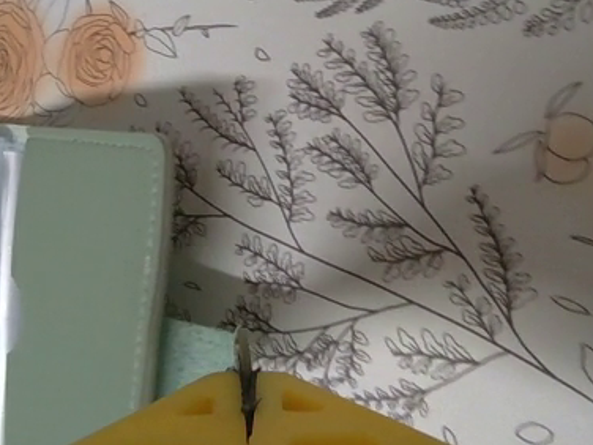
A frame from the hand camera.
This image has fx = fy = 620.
How much is the distance from the point at (60, 21) to the point at (363, 100)?
A: 5 centimeters
B: 19 centimeters
C: 10 centimeters
Answer: C
Taking 6 centimeters as the threshold, is the point at (333, 103) beyond it from the camera?
A: No
B: Yes
Answer: B
depth from camera for the point at (60, 21)
A: 17 centimeters
B: 11 centimeters
Answer: A
Which one's nearer, the point at (194, 299) or the point at (363, 100)?
A: the point at (363, 100)
B: the point at (194, 299)
Answer: A
